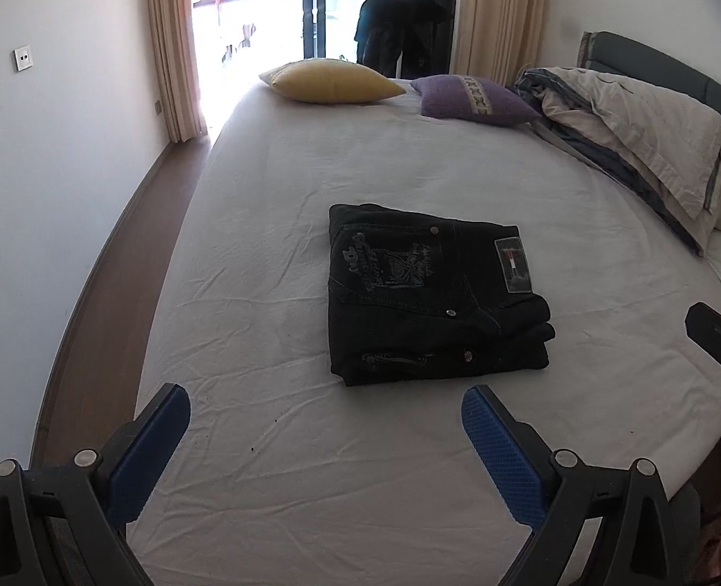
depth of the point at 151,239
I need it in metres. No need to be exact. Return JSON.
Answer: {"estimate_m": 1.38}
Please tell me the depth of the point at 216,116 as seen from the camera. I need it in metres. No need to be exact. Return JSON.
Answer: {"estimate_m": 2.12}
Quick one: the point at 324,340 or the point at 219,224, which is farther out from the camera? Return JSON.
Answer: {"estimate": "point at 219,224"}
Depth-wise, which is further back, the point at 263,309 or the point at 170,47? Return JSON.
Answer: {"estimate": "point at 170,47"}
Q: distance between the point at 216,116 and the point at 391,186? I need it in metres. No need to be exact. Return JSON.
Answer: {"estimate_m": 2.29}
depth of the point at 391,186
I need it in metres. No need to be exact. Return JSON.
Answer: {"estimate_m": 0.53}
